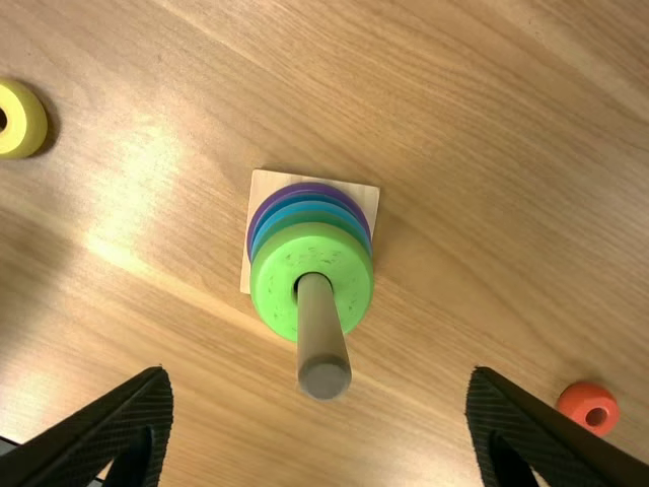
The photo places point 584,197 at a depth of 0.284 metres.
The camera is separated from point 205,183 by 0.268 metres.
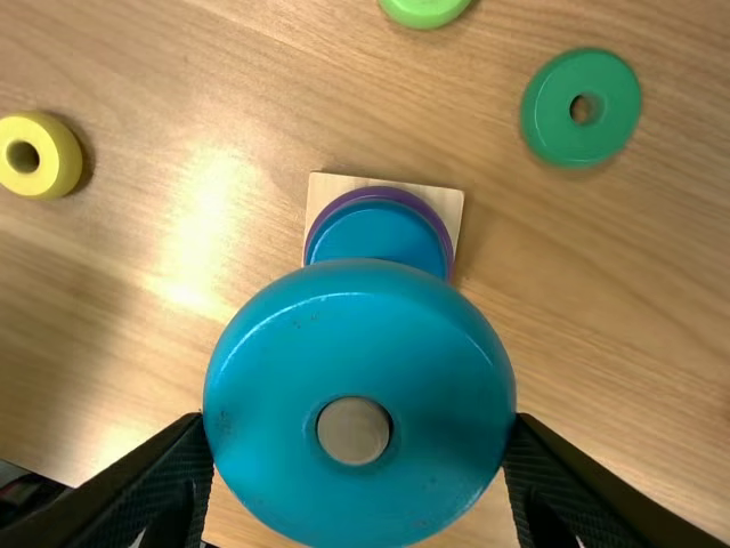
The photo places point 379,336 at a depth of 0.080 metres.
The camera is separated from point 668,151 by 0.238 metres.
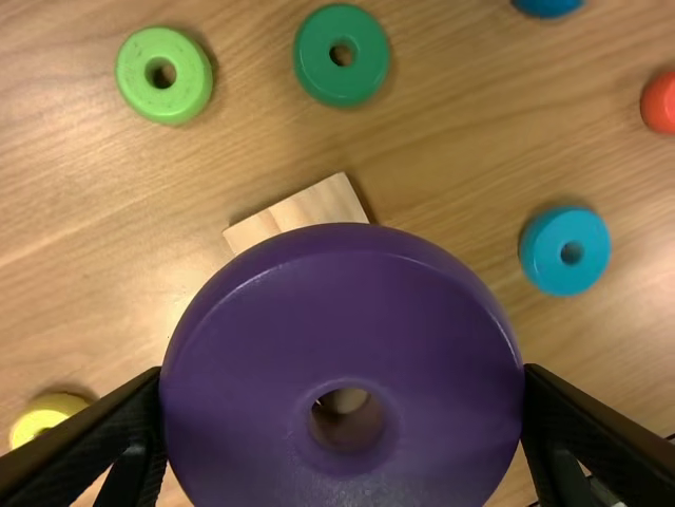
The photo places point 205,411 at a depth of 0.077 metres.
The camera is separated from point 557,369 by 0.316 metres.
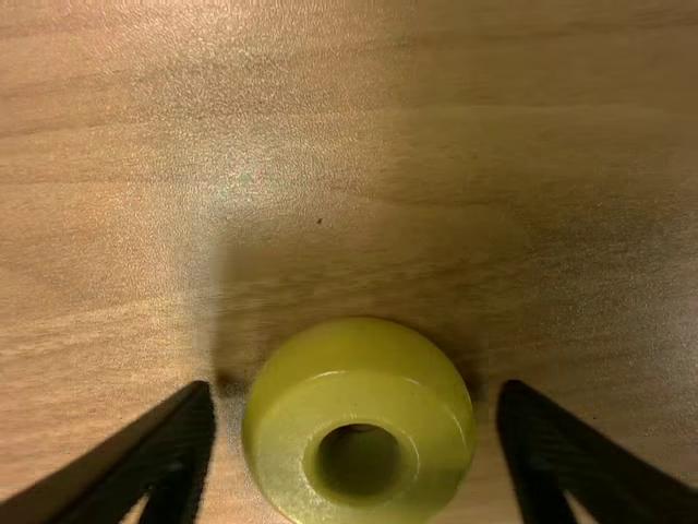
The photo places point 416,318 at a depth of 0.094 metres.
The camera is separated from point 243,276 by 0.091 metres.
